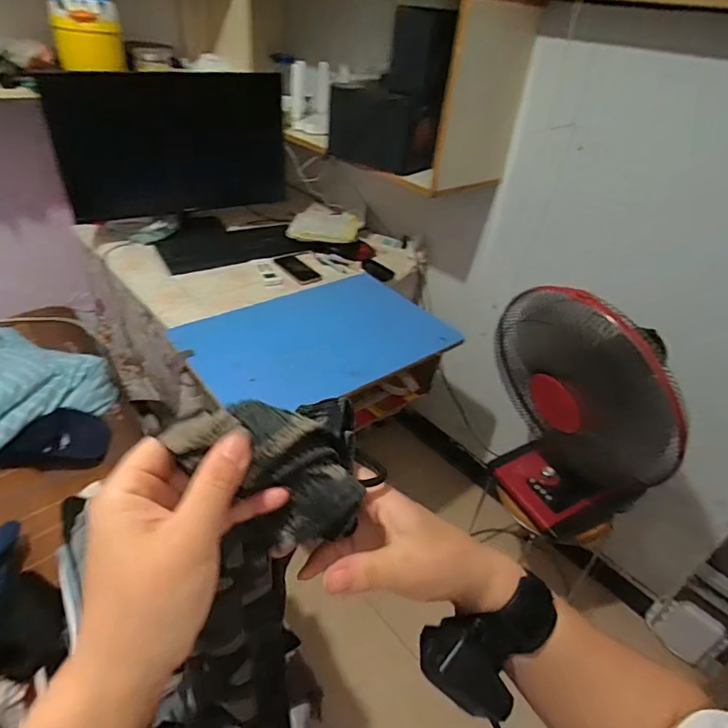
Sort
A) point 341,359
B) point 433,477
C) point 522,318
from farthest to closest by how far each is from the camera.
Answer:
point 433,477 > point 341,359 > point 522,318

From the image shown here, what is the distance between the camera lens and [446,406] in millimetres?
1817

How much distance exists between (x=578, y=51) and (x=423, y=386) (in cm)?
84.1

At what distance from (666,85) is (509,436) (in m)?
1.113

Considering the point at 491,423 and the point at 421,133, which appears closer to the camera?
the point at 421,133

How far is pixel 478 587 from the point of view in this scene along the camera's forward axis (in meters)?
0.305

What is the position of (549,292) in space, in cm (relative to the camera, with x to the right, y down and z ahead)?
(36.6, -14.1, 97.2)

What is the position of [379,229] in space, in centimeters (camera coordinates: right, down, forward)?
(5.5, -48.8, 178.4)

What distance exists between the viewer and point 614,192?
1.193 metres

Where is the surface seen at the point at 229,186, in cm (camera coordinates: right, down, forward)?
(-43.4, -57.4, 159.6)

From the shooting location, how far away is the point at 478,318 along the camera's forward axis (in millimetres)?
1663

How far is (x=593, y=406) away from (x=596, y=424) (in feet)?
0.180

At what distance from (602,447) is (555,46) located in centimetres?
89.7

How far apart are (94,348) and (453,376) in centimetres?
132.6

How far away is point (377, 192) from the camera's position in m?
1.715

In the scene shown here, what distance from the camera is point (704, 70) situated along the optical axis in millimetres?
895

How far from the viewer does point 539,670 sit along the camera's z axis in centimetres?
32.2

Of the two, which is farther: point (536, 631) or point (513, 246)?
point (513, 246)

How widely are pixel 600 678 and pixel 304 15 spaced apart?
6.466 ft

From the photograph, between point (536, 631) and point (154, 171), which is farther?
point (154, 171)

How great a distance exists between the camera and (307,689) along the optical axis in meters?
0.899

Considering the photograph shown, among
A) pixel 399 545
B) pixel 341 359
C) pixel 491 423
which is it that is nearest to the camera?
pixel 399 545

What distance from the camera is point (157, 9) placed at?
1542 mm
